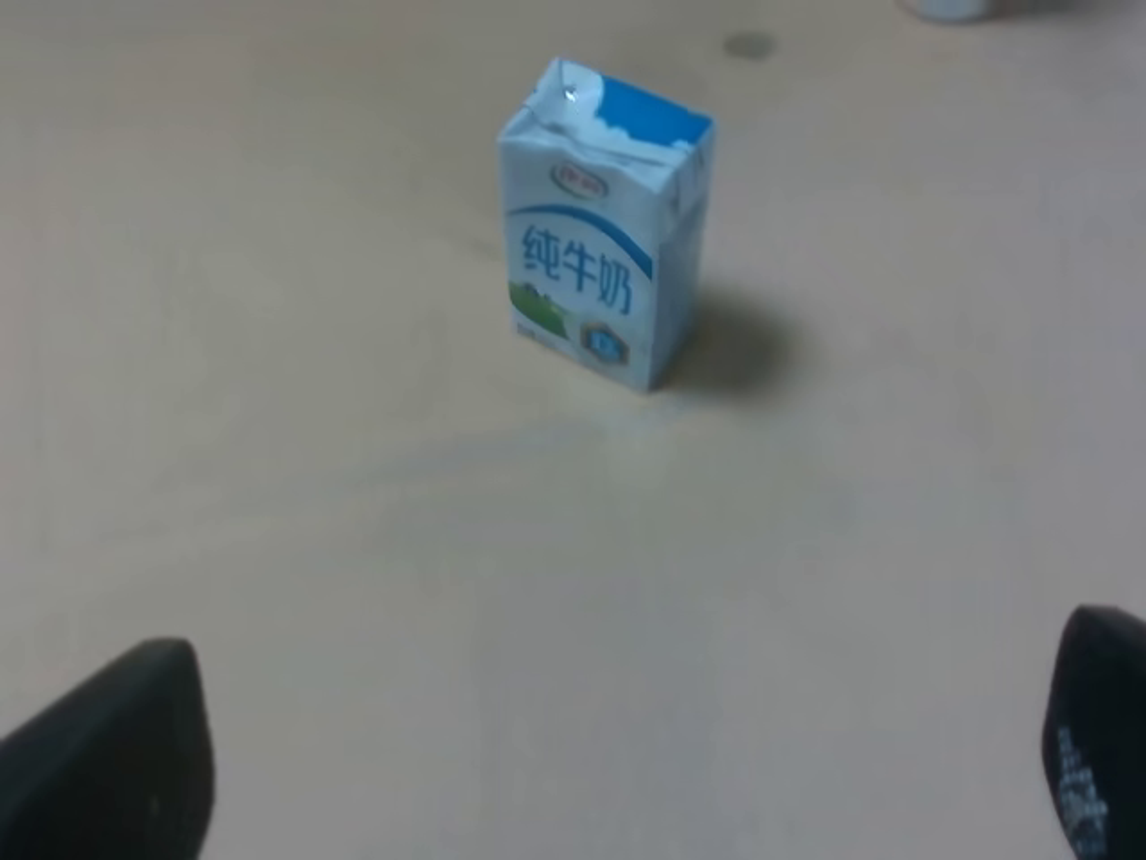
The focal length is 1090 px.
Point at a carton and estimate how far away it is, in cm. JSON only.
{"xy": [602, 160], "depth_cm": 34.3}
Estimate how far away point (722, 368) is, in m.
0.430
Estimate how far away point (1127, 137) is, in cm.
49.5
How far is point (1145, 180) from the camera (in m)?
0.481
